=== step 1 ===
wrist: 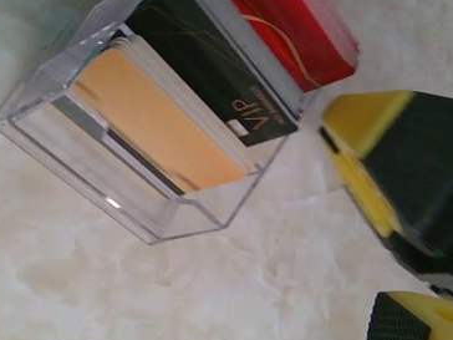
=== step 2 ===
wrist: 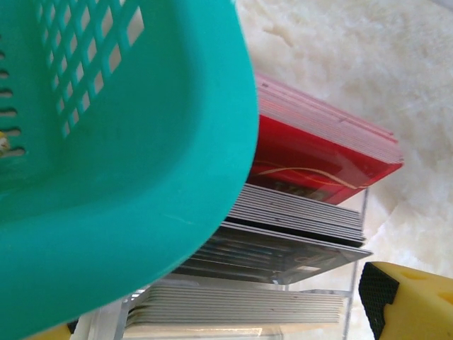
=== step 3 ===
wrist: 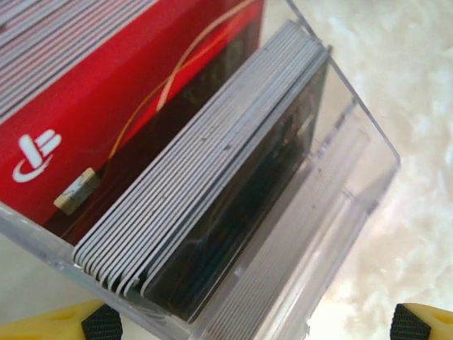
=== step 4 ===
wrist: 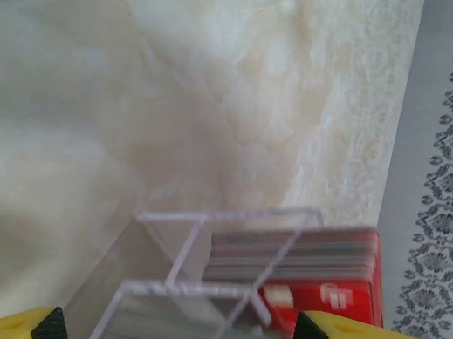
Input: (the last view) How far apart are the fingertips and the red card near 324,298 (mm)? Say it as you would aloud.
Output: forty-five millimetres
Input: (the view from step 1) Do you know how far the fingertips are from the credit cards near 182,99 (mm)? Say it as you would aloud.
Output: one hundred fourteen millimetres
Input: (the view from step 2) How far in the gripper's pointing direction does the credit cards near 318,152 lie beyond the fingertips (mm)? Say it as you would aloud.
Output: twenty-six millimetres
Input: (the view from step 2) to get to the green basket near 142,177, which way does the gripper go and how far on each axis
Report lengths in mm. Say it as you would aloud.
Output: left by thirteen millimetres, then up by fifty-two millimetres, then back by thirty millimetres
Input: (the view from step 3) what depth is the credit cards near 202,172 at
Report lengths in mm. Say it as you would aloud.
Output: seventy millimetres
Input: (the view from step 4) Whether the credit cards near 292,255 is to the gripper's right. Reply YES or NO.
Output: YES
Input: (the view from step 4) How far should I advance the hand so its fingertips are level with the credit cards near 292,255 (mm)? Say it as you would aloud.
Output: twenty-two millimetres
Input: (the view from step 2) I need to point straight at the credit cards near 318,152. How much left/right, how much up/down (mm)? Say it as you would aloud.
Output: right by thirty-five millimetres, then up by thirty-four millimetres
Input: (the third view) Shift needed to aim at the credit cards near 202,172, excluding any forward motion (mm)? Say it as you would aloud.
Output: left by twelve millimetres, then up by forty-six millimetres
